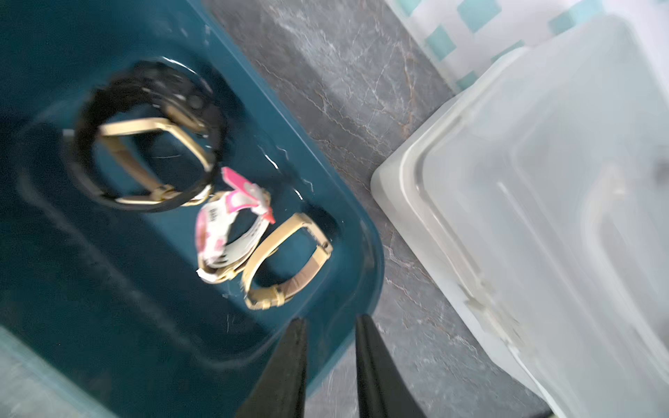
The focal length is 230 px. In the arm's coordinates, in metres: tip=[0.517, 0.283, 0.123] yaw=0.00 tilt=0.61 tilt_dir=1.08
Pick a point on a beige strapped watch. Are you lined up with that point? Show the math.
Beige strapped watch: pixel (263, 298)
Going straight down, the gripper lands at: (292, 278)
Offset right in the picture ~ -0.023 m
Offset up in the picture ~ -0.011 m
Picture right, in the arm's axes = (cos(yaw), sin(yaw)) = (cos(0.00), sin(0.00)) = (1.000, 0.000)
Picture up, in the arm's axes = (-sin(yaw), cos(yaw)) = (0.000, 1.000)
Move = offset right * picture right + offset up * picture up = -0.023 * (1.000, 0.000) + (-0.011) * (0.000, 1.000) = (-0.023, -0.011) m
Goal = tip + move = (0.517, 0.283) + (-0.023, -0.011) = (0.494, 0.272) m
Length of the move = sqrt((-0.023)**2 + (-0.011)**2) = 0.025 m
Lined up (within 0.02 m)? 0.025 >= 0.02, so no
